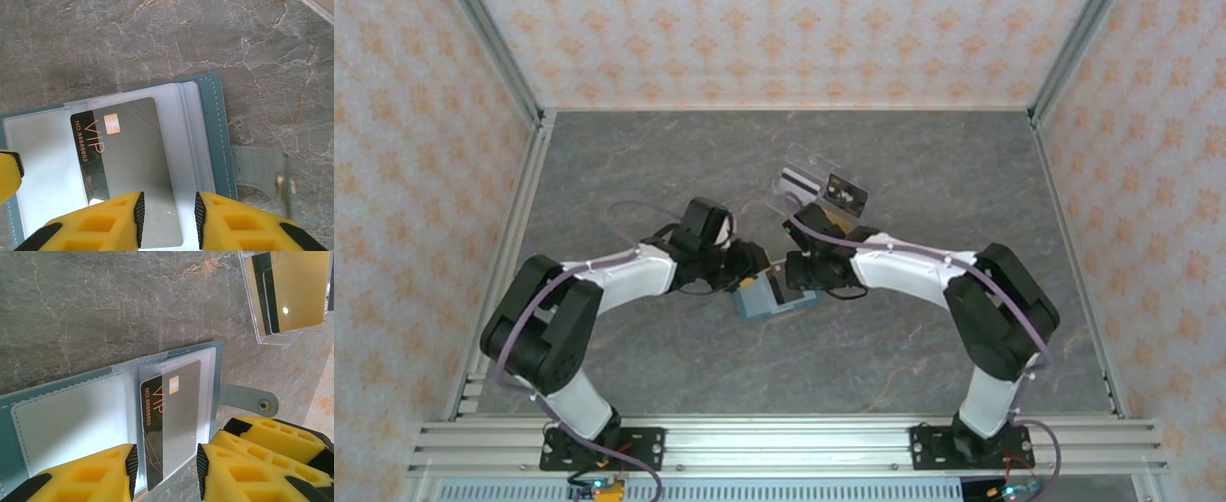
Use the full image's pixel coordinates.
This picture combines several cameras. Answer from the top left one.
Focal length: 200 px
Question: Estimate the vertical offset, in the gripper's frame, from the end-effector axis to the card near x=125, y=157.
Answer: Up 0.3 centimetres.

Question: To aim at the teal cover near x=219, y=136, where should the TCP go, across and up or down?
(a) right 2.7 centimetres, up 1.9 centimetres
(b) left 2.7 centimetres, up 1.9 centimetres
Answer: a

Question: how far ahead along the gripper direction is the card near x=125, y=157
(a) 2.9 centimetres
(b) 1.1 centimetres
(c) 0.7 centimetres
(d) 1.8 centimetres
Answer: a

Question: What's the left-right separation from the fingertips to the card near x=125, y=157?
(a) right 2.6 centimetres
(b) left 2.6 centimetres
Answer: b

